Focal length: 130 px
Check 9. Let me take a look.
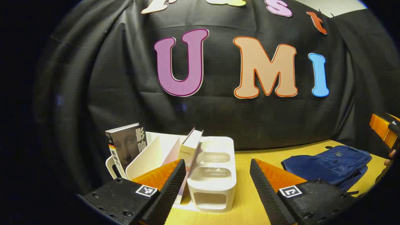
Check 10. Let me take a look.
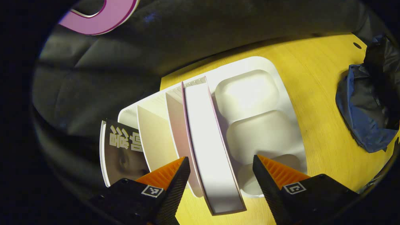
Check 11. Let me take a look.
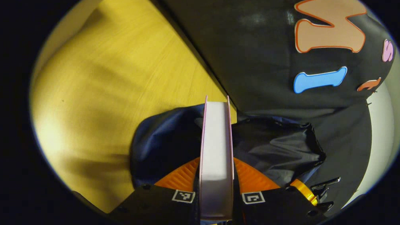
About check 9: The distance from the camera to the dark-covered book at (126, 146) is 0.313 m.
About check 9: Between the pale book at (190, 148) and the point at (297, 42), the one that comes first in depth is the pale book at (190, 148).
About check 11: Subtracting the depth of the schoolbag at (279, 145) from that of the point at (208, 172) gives -0.089 m.
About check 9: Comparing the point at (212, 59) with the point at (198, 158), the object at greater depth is the point at (212, 59).
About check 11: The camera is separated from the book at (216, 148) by 0.128 m.
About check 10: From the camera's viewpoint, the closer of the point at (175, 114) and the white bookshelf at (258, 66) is the white bookshelf at (258, 66).
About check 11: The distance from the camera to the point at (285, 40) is 0.246 m.
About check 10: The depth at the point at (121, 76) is 0.353 m.
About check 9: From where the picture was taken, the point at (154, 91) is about 0.577 m away.
